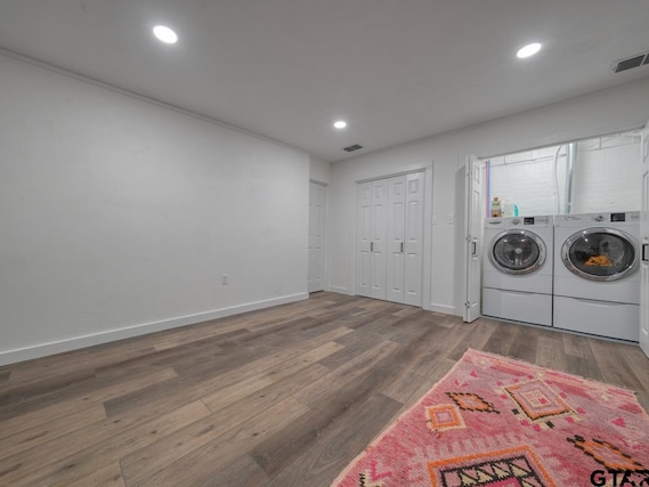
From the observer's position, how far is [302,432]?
134 centimetres

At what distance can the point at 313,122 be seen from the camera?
3.33 m

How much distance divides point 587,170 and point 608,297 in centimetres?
190

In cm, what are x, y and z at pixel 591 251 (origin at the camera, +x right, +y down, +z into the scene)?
(291, 9, 288)

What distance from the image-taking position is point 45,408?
1469 mm

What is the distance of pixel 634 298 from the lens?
2.61m

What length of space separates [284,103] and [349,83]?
0.78 metres

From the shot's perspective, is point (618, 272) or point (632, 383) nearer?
point (632, 383)

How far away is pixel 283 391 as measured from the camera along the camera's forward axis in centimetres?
170

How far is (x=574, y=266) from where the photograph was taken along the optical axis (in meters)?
2.91

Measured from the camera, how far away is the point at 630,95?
2.57m

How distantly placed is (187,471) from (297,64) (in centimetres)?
284

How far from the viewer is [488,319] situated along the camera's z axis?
11.1ft

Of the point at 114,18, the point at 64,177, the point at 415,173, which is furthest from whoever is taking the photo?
the point at 415,173

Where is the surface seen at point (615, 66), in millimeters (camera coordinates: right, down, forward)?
(2537, -1550, 2315)

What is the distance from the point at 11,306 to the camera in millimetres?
1990

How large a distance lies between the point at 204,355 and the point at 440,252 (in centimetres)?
328

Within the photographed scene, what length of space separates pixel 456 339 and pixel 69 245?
3.87m

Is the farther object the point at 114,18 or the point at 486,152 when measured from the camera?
the point at 486,152

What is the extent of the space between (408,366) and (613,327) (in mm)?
2342

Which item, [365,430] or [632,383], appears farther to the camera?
[632,383]

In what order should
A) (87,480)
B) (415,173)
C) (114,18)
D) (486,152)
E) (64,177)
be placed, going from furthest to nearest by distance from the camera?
1. (415,173)
2. (486,152)
3. (64,177)
4. (114,18)
5. (87,480)

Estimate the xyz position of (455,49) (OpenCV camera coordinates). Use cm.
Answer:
(104, -156, 207)
